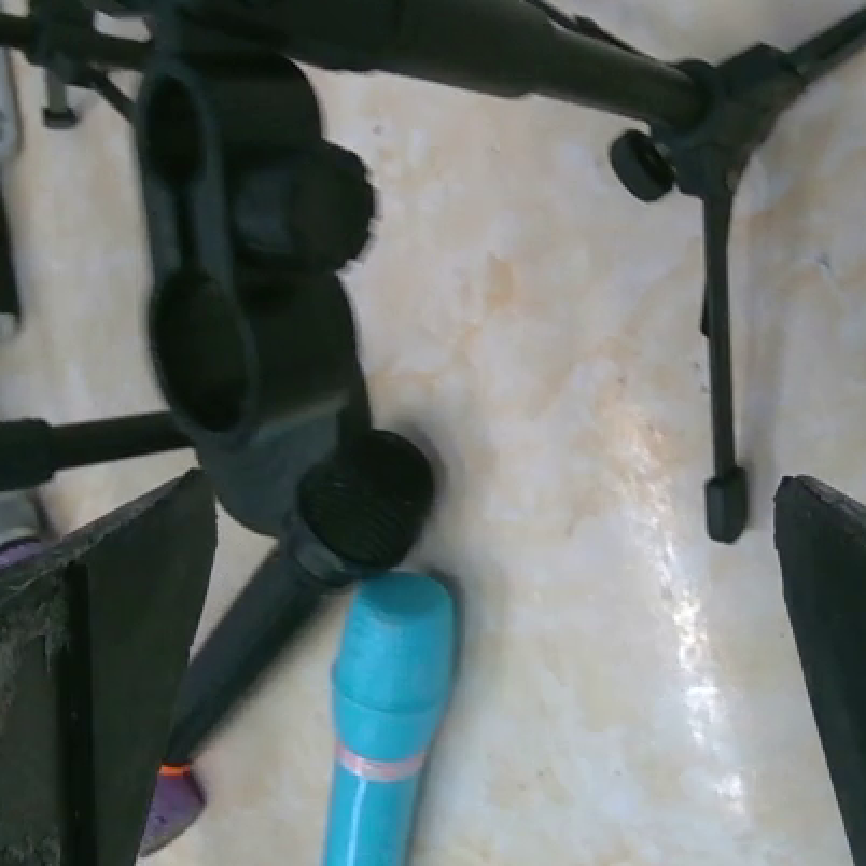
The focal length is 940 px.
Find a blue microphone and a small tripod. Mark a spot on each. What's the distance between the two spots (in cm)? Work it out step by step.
Blue microphone: at (390, 720), depth: about 33.6 cm
Small tripod: at (250, 268), depth: about 12.4 cm
Gap across the image: about 14.3 cm
Depth gap = 33.6 - 12.4 = 21.2 cm
Distance = sqrt(gap across the image^2 + depth gap^2) = sqrt(14.3^2 + 21.2^2) = 25.6 cm
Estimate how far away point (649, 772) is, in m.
0.32
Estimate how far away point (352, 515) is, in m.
0.33
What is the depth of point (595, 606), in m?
0.32
